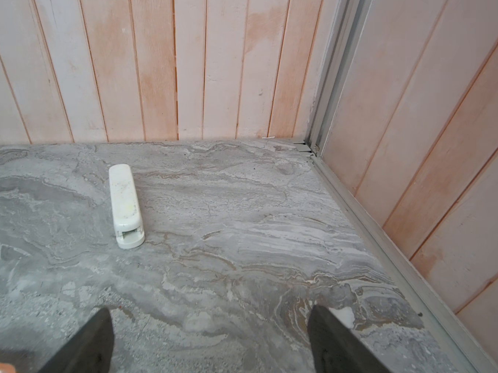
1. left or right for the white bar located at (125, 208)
I'd say left.
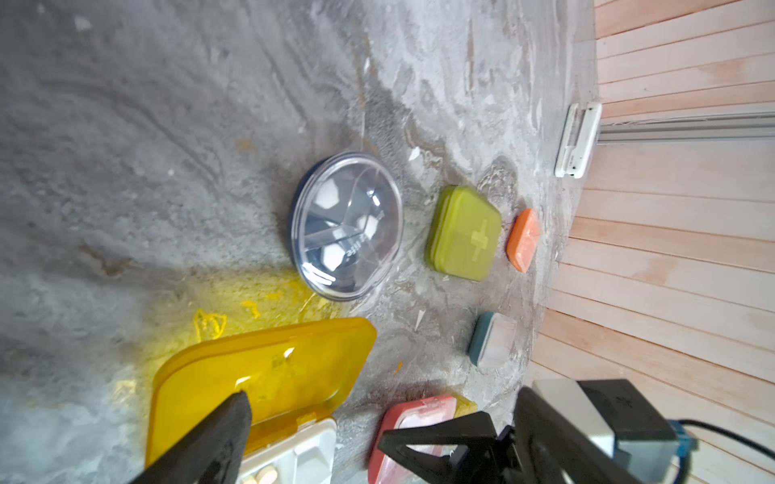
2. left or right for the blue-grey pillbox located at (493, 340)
I'd say right.
